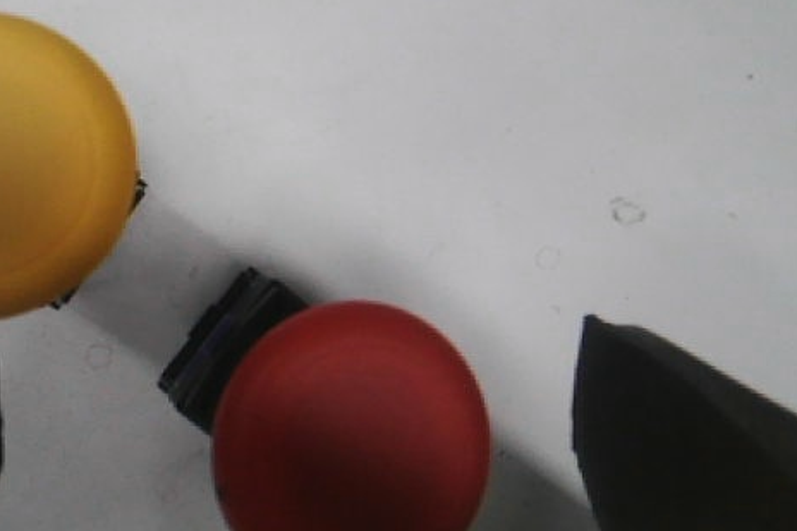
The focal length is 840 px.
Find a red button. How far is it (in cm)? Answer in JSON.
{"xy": [351, 442], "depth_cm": 11.2}
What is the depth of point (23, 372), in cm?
17.6
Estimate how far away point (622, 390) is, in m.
0.096
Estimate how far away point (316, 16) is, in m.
0.194
